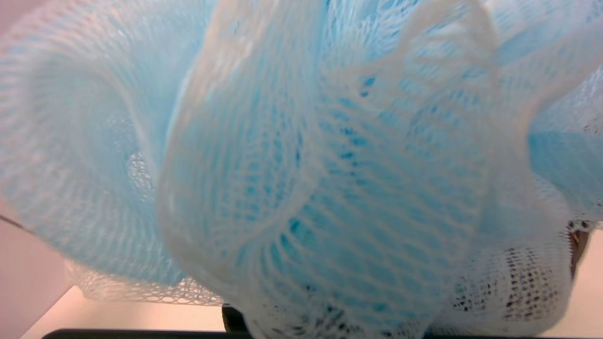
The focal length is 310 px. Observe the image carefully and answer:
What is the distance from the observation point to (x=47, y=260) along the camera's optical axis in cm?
44.6

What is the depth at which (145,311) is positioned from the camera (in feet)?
1.273

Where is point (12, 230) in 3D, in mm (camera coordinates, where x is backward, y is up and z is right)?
(-406, -78, -390)

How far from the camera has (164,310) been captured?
0.379 m

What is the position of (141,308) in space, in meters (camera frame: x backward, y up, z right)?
(-0.395, -0.179, -0.212)

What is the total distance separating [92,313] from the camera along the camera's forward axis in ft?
1.387

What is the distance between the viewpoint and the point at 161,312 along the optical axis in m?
0.378

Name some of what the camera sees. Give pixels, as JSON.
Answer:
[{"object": "pouf", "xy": [301, 165]}]

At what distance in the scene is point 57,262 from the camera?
456mm

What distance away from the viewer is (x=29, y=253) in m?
0.427

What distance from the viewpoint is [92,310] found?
16.81 inches
